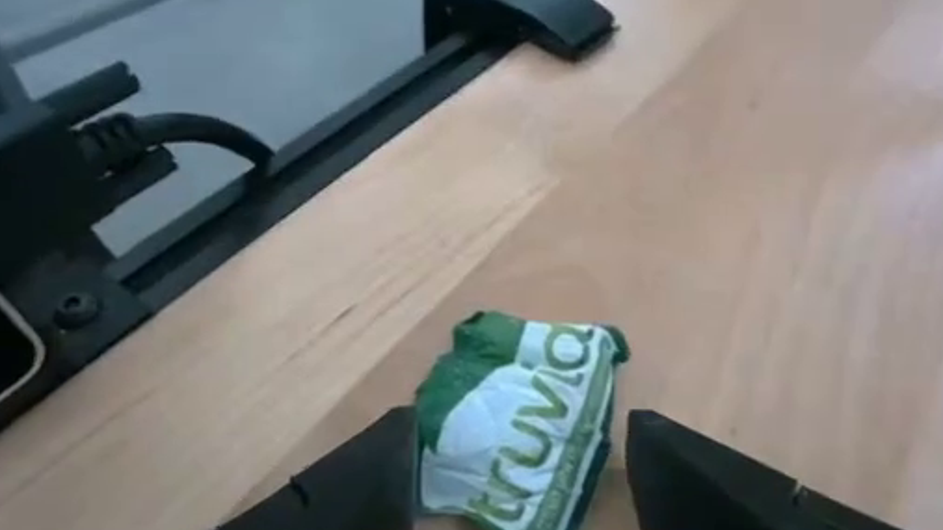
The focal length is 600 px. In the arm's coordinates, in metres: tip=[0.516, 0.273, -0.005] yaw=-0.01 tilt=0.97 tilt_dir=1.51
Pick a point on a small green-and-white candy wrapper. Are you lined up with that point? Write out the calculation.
Small green-and-white candy wrapper: at (517, 391)
Where the gripper would land, going straight down: (522, 433)
Gap right in the picture ≈ -0.002 m
Gap up in the picture ≈ 0.002 m
Picture right, in the arm's axes = (cos(yaw), sin(yaw)) = (cos(-0.01), sin(-0.01)) = (1.000, -0.010)
Picture up, in the arm's axes = (-sin(yaw), cos(yaw)) = (0.010, 1.000)
Move = gap right * picture right + gap up * picture up = -0.002 * (1.000, -0.010) + 0.002 * (0.010, 1.000) = (-0.002, 0.002) m
Target = tip + move = (0.516, 0.273) + (-0.002, 0.002) = (0.514, 0.275) m
Distance to move = sqrt((-0.002)^2 + 0.002^2) = 0.003 m
Lined up (within 0.02 m)? 0.003 < 0.02, so yes
